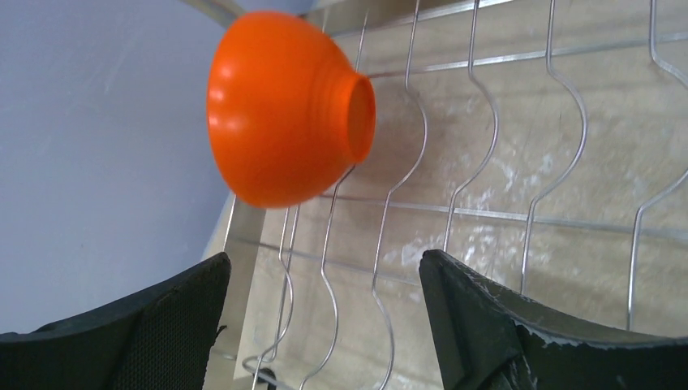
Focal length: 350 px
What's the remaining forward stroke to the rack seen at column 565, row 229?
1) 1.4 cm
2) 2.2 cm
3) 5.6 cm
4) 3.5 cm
4
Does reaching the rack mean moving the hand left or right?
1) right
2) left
1
